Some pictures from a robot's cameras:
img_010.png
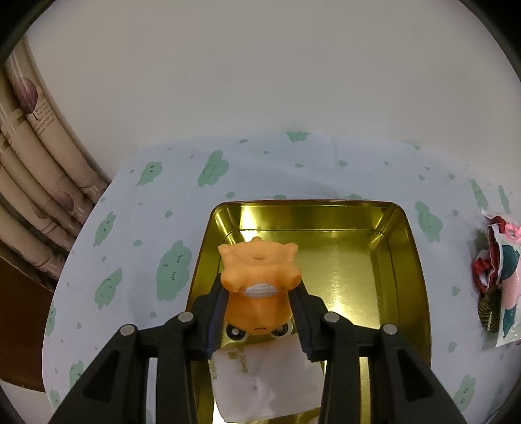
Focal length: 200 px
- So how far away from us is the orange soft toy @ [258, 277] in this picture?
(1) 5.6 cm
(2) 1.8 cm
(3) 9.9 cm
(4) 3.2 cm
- 3
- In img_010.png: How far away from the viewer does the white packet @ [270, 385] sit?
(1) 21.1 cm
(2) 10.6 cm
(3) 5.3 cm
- 2
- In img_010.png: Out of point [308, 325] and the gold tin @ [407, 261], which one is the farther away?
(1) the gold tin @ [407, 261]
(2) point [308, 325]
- 1
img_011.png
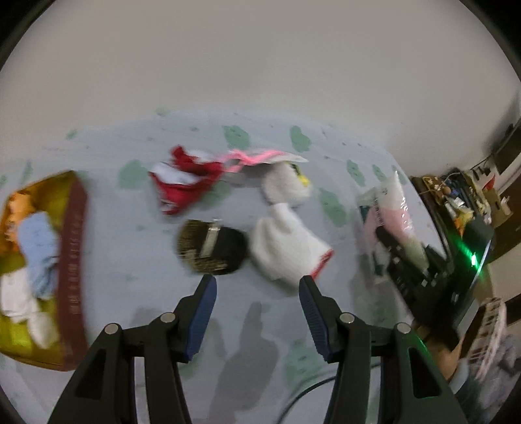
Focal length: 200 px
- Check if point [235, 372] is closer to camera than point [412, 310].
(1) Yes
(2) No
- 2
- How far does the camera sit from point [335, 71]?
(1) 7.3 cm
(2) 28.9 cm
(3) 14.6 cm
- 2
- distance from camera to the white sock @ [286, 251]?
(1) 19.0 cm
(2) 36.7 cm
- 1
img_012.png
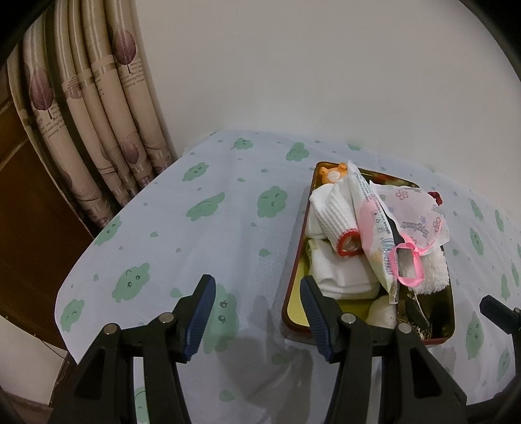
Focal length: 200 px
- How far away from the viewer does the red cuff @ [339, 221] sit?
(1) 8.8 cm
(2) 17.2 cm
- 2
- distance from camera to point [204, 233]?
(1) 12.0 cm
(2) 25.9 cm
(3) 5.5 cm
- 2
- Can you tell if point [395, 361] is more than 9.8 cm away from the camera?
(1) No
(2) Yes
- 1
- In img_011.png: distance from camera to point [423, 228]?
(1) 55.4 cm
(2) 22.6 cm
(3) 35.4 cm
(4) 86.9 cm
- 3
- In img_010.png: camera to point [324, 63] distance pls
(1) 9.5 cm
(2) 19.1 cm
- 2
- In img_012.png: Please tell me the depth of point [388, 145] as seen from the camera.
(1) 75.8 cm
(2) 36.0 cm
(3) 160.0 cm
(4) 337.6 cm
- 2
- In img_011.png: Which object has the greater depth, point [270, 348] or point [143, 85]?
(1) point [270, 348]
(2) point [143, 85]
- 2
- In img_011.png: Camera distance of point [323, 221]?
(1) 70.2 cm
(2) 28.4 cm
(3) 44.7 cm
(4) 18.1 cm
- 2
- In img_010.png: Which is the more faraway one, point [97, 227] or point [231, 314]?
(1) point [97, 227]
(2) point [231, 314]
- 1
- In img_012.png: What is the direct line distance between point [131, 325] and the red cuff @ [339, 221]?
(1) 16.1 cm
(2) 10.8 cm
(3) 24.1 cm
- 3
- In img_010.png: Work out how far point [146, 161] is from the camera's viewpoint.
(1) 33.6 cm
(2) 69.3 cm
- 1
